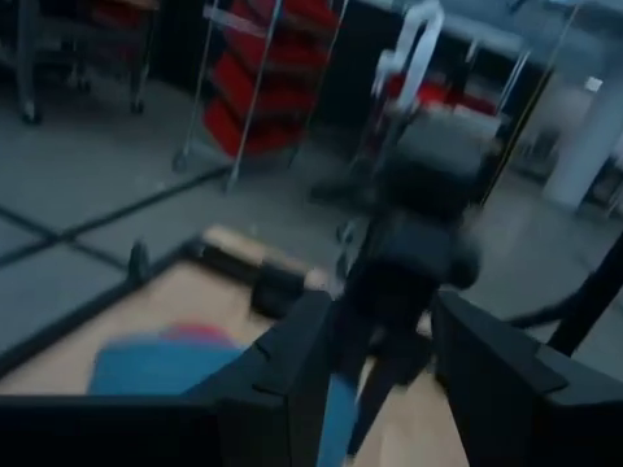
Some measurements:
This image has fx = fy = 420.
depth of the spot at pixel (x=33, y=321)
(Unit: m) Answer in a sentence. The estimated depth of the spot at pixel (x=33, y=321) from the camera is 1.57 m.
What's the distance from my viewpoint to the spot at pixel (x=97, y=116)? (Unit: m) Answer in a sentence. Seen from the camera, the spot at pixel (x=97, y=116) lies at a depth of 3.53 m.
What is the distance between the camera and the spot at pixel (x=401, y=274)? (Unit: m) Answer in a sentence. Looking through the camera, the spot at pixel (x=401, y=274) is about 0.27 m away.
